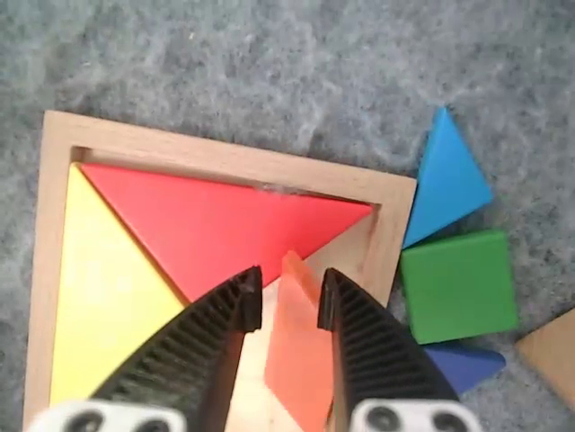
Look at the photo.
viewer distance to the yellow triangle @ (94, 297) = 14.2 cm.
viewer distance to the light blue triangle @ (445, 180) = 13.7 cm.
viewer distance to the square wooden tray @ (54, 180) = 13.6 cm.
